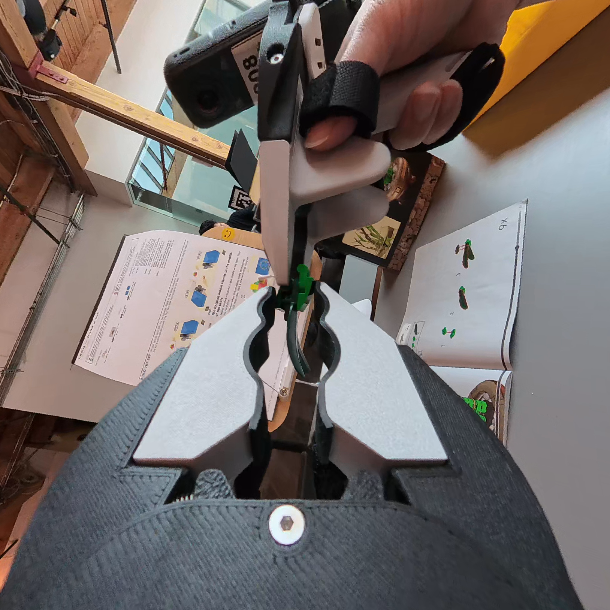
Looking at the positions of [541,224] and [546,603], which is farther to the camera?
[541,224]

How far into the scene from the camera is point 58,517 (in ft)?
0.172

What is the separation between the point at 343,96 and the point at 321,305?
9.2 cm

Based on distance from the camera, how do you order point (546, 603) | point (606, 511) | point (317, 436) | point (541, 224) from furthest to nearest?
1. point (541, 224)
2. point (606, 511)
3. point (317, 436)
4. point (546, 603)

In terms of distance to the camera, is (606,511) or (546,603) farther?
(606,511)

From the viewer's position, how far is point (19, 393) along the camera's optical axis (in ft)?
11.702

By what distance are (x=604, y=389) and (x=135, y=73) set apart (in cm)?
575.4

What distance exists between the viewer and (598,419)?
0.230 meters

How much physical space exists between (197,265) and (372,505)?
54.0cm

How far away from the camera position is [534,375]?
0.920 ft

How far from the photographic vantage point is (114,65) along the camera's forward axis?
13.677 feet

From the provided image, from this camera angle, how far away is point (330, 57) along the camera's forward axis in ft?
0.658

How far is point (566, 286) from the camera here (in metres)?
0.280

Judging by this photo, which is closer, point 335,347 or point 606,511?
point 335,347

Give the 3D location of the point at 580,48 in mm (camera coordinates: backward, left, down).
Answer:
(-348, -299, -279)

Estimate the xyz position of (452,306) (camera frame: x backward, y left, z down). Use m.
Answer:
(-0.397, -0.190, 0.003)

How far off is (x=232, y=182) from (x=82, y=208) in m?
2.079

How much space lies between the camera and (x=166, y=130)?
289.4 cm

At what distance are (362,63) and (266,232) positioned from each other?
8.6cm

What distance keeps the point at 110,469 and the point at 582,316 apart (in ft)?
1.117

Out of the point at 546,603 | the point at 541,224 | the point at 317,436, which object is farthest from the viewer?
the point at 541,224

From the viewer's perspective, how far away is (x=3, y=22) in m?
2.158

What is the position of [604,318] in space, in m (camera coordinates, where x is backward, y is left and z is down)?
(-0.248, -0.238, 0.011)
